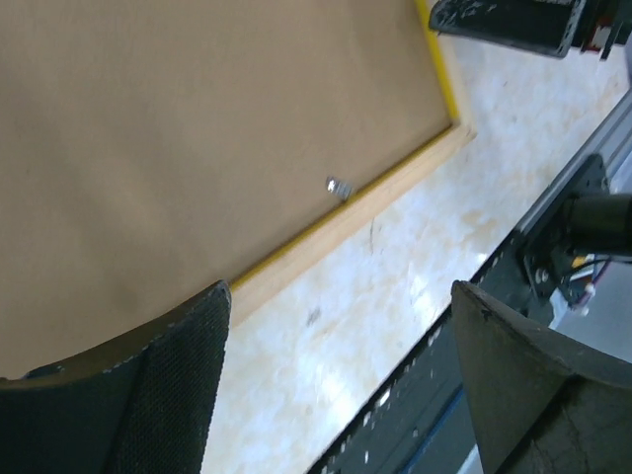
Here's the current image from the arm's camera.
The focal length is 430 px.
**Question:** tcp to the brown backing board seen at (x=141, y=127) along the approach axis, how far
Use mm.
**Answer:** 75 mm

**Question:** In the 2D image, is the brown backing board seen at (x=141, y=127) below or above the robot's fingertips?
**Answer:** above

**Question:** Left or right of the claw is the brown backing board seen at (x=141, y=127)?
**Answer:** left

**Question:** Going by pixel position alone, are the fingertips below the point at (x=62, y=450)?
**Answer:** no

